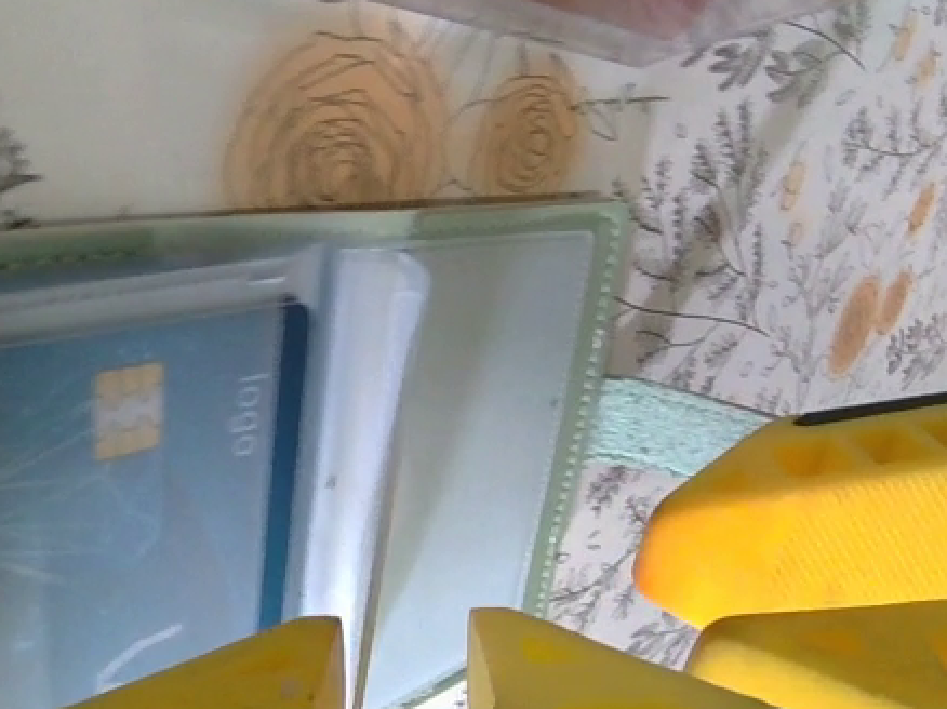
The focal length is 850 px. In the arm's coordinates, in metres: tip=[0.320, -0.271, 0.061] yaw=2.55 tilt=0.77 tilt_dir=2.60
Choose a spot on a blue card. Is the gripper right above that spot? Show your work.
Blue card: at (72, 474)
Where the gripper would land: (241, 530)
Error right in the picture: about -0.021 m
Error up in the picture: about 0.019 m
Picture right, in the arm's axes = (cos(yaw), sin(yaw)) = (cos(2.55), sin(2.55)) = (-0.830, 0.558)
Picture up, in the arm's axes = (-sin(yaw), cos(yaw)) = (-0.558, -0.830)
Move = error right * picture right + error up * picture up = -0.021 * (-0.830, 0.558) + 0.019 * (-0.558, -0.830) = (0.007, -0.027) m
New position = tip + move = (0.320, -0.271) + (0.007, -0.027) = (0.327, -0.298) m
Length of the move = sqrt(0.007^2 + (-0.027)^2) = 0.028 m
Lined up (within 0.02 m)? 0.028 >= 0.02, so no
